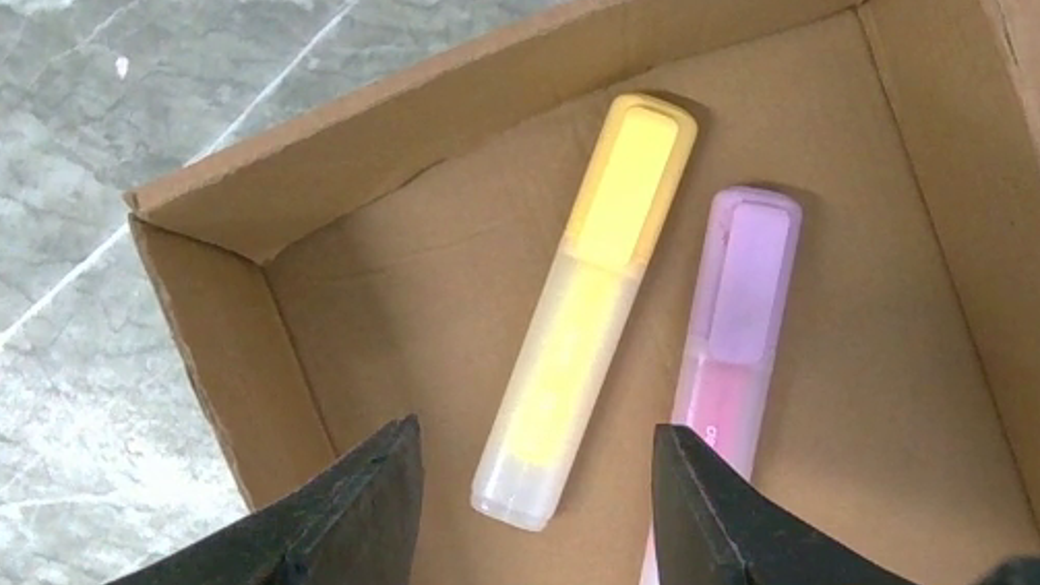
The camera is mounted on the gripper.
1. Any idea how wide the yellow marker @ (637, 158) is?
23 mm
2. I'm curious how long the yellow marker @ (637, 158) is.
117 mm
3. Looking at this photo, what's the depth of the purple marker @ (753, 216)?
227 mm
